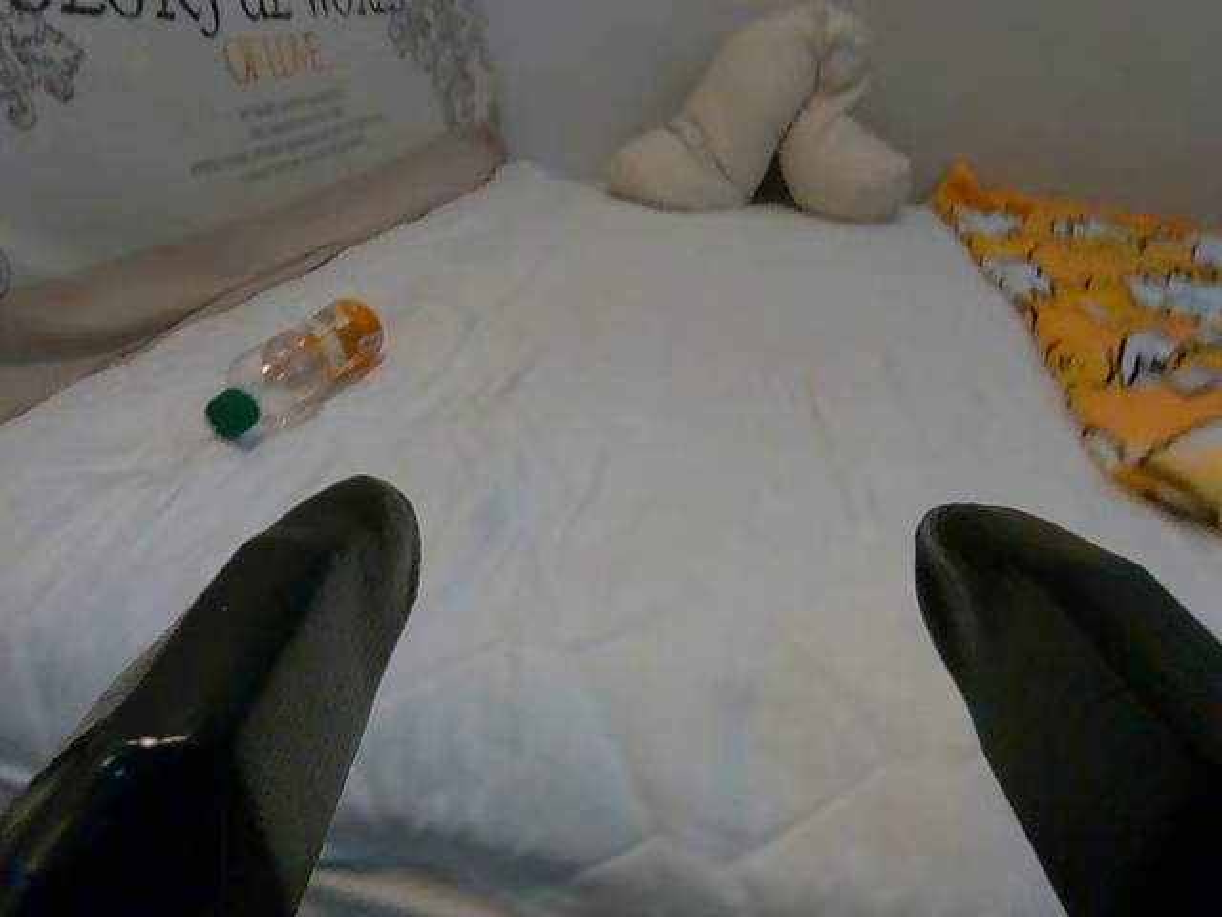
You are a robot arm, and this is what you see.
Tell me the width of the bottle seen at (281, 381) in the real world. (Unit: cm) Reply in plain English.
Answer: Somewhere near 6.3 cm.
